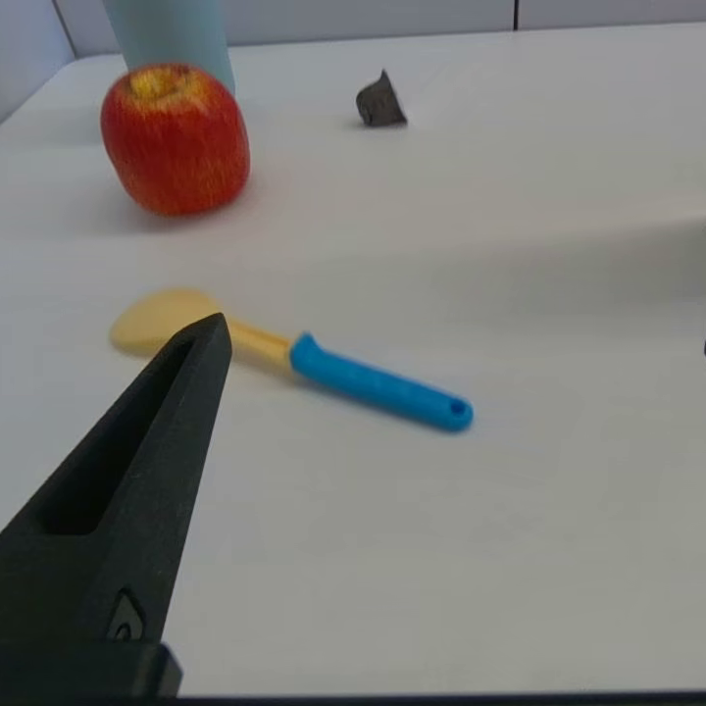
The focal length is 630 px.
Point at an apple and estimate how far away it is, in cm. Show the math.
Location: (173, 126)
Opposite edges: (160, 64), (190, 213)
Span in pixels = √((190 - 160)² + (213 - 64)²) = 152 px
Actual span ≈ 7.9 cm
Depth = focal length × actual span / span in pixels = 630 × 7.9 / 152 = 32.7 cm
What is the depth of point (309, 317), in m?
0.299
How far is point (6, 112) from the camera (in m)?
0.492
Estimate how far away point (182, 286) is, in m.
0.321
